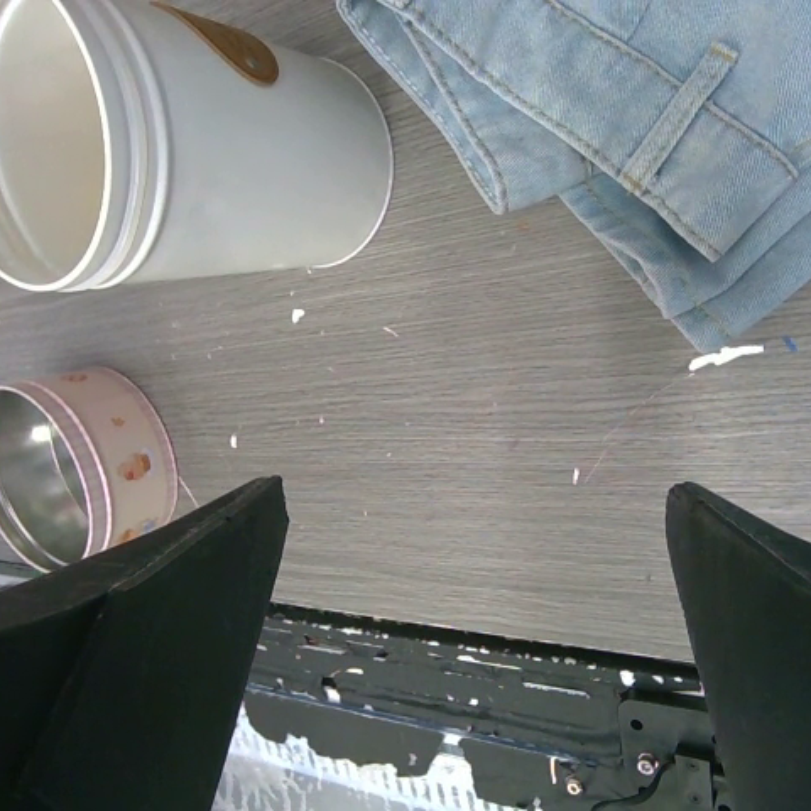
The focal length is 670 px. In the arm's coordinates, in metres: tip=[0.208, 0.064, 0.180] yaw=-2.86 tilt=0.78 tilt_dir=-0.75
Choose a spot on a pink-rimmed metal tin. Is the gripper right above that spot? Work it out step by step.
Pink-rimmed metal tin: pixel (103, 429)
Going straight down, the gripper lands at: (650, 376)
Offset right in the picture ≈ -0.342 m
Offset up in the picture ≈ -0.055 m
Picture right, in the arm's axes = (cos(yaw), sin(yaw)) = (cos(-2.86), sin(-2.86)) = (-0.961, -0.278)
Picture up, in the arm's axes = (-sin(yaw), cos(yaw)) = (0.278, -0.961)
Move = offset right × picture right + offset up × picture up = -0.342 × (-0.961, -0.278) + (-0.055) × (0.278, -0.961) = (0.313, 0.148) m
Target = tip + move = (0.208, 0.064) + (0.313, 0.148) = (0.521, 0.212) m
Length of the move = √(0.313² + 0.148²) = 0.346 m
Lined up (within 0.02 m)? 0.346 ≥ 0.02, so no
